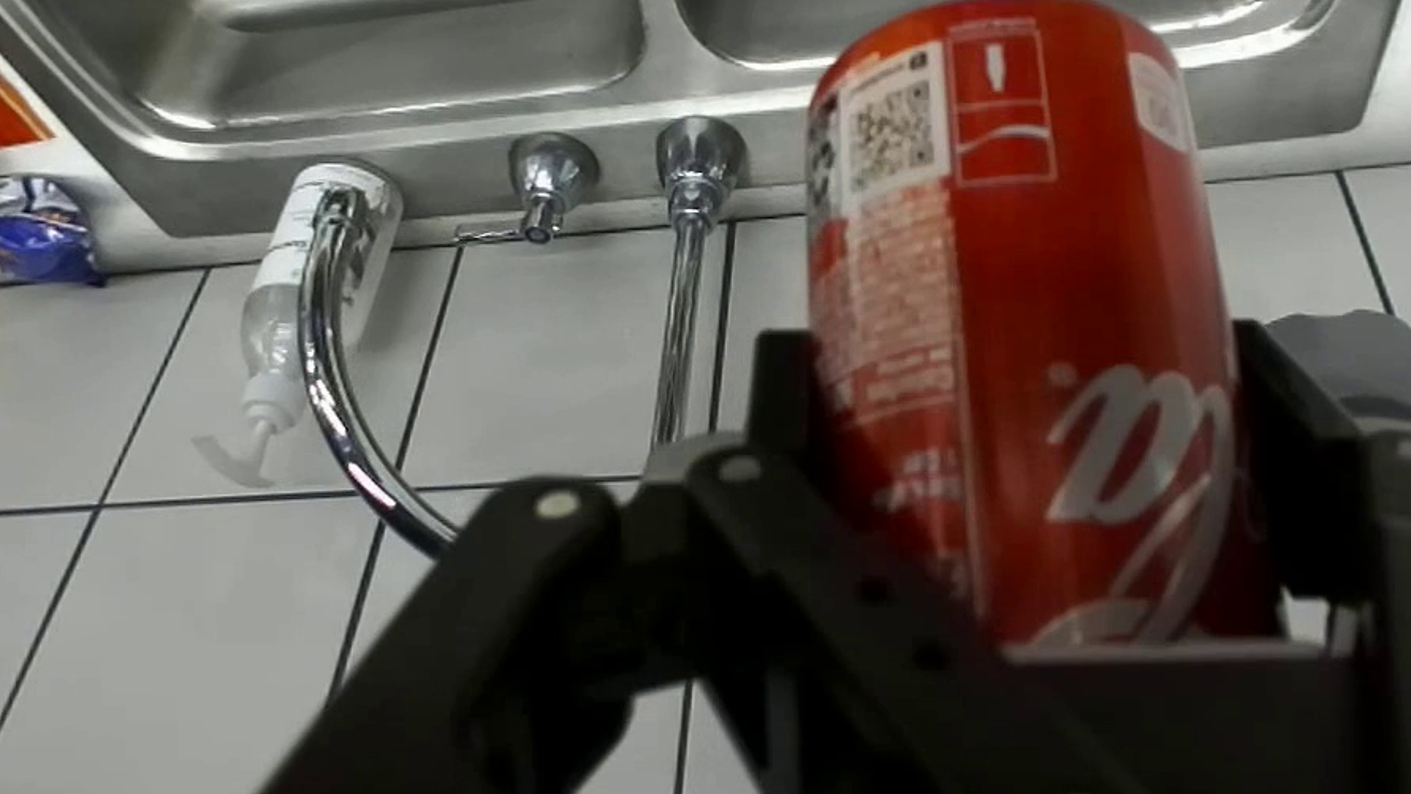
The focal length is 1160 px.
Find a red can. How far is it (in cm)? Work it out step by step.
Location: (1020, 314)
Endpoints: (817, 370), (1223, 299)
Size in the image = √((1223 - 817)² + (370 - 299)²) = 412 px
True size ≈ 5.0 cm
Distance = focal length × true size / size in the image = 1160 × 5.0 / 412 = 14.1 cm
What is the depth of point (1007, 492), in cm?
12.3
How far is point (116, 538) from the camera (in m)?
0.696
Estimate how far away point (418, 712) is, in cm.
8.9
